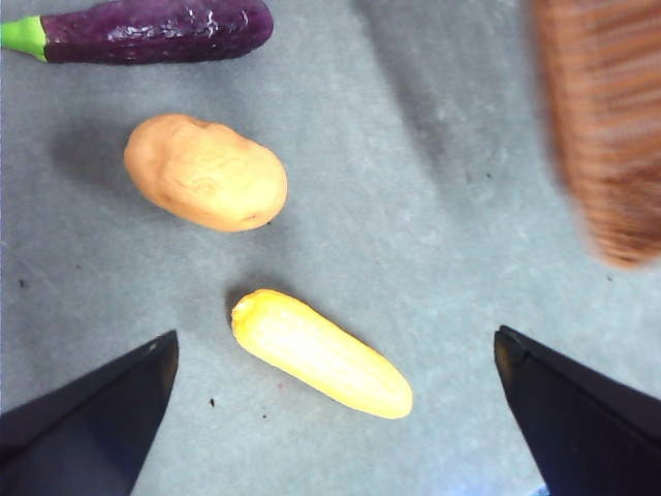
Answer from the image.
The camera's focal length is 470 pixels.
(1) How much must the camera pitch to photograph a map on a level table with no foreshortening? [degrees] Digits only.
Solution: 27
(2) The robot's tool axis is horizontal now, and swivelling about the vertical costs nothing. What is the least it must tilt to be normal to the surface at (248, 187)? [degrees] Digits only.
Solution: 75
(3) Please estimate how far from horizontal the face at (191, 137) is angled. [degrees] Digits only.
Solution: 14
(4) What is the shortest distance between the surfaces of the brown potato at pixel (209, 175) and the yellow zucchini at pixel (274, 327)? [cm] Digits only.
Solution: 4
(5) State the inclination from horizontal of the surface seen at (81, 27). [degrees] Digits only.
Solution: 13
